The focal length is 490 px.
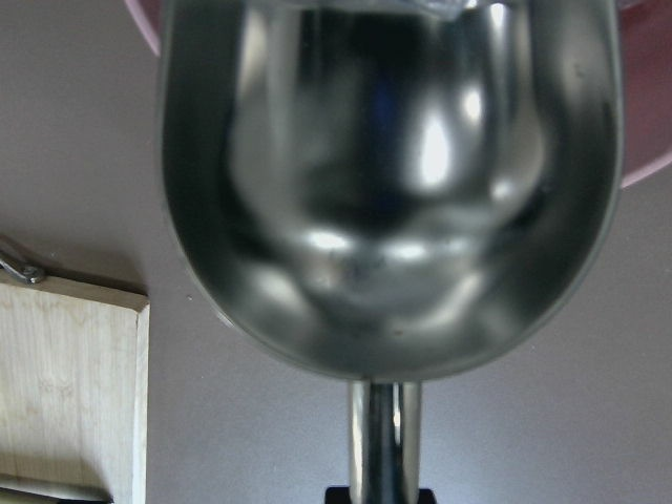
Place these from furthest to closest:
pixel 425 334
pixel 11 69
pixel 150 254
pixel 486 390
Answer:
pixel 486 390 > pixel 150 254 > pixel 11 69 > pixel 425 334

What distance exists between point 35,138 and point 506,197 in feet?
0.766

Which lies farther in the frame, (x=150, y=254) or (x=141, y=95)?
(x=150, y=254)

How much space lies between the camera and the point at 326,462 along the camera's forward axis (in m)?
0.345

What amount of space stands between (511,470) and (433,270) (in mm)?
268

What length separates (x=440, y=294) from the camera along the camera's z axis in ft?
0.454

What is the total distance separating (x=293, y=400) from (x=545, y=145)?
23.7 cm

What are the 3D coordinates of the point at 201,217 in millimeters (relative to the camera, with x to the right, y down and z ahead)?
(-38, -9, 137)

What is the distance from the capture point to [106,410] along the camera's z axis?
0.312 meters

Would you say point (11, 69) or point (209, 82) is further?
point (11, 69)

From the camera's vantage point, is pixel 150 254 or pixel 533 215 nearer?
pixel 533 215

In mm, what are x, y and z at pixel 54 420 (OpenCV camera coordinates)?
(-187, 112, 320)

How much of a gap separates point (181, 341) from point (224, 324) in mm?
32

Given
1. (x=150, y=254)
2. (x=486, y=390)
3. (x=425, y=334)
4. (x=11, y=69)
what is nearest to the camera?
(x=425, y=334)

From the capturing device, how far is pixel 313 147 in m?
0.142

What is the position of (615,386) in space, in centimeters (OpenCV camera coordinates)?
(17.4, 8.5, 30.3)

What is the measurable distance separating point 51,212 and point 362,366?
0.224 m

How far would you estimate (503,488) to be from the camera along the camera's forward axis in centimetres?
34.9

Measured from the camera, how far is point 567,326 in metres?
0.283

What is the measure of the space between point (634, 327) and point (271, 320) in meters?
0.243

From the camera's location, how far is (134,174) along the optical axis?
0.833ft

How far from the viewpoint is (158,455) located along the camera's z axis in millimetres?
351

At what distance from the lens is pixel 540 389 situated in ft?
1.002
